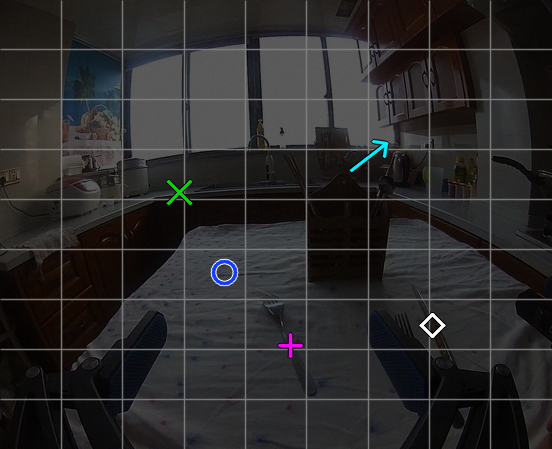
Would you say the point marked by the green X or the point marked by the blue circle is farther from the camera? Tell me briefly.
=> The point marked by the green X.
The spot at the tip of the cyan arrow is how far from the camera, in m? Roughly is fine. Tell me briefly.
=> It's 2.10 m away.
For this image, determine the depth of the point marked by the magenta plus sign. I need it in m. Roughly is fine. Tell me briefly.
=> The depth is 0.27 m.
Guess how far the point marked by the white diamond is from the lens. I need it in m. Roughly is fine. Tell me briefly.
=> Looks like 0.27 m.
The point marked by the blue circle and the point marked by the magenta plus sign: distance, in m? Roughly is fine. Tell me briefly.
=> Looks like 0.24 m.
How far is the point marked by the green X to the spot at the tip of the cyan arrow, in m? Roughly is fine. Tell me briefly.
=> I'd say 1.88 m.
